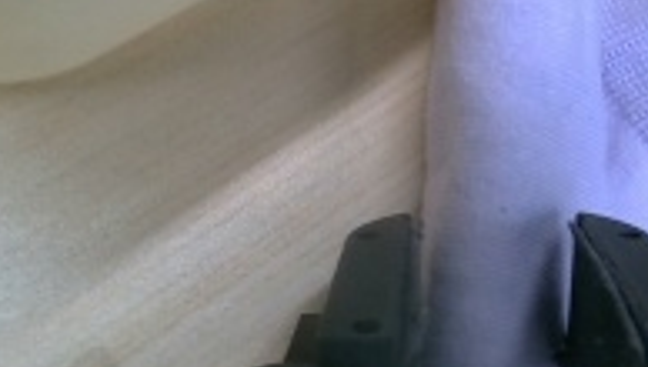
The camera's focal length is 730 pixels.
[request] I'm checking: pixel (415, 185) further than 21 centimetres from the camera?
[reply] no
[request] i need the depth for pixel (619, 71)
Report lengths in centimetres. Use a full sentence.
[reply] The distance from the camera to pixel (619, 71) is 12.4 centimetres.
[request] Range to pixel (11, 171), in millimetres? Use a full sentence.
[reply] The range from the camera to pixel (11, 171) is 110 millimetres.
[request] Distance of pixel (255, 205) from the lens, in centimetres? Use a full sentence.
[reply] Pixel (255, 205) appears at a camera distance of 11.9 centimetres.
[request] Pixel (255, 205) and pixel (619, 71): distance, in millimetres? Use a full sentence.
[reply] Pixel (255, 205) and pixel (619, 71) sit about 68 millimetres from each other.
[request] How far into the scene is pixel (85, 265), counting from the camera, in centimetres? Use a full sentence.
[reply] The distance from the camera to pixel (85, 265) is 11.0 centimetres.
